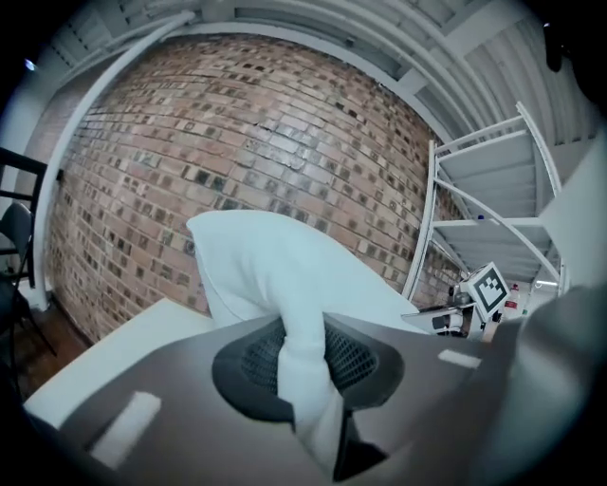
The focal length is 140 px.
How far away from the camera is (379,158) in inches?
22.94

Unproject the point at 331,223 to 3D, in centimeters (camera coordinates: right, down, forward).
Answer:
(10.9, -7.0, 53.0)

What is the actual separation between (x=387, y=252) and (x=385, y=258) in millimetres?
28

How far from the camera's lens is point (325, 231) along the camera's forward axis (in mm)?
526

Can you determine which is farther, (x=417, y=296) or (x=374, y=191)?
(x=417, y=296)

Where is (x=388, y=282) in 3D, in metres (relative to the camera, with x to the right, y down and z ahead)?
(0.403, 0.189, 0.602)

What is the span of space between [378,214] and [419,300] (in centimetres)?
59.6

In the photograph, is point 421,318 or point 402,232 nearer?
point 421,318

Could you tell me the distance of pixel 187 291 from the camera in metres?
0.41

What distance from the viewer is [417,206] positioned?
0.65 metres

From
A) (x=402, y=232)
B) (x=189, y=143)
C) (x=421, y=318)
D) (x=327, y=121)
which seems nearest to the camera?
(x=421, y=318)

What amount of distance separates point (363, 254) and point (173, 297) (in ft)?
2.50

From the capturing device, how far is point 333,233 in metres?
0.53

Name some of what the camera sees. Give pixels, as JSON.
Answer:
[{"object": "cushion", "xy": [275, 276]}]

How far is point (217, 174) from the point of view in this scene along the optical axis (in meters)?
0.43

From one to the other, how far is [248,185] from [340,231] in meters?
0.38

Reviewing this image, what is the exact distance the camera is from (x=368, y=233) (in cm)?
56.9

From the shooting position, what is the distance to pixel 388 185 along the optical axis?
0.59 m
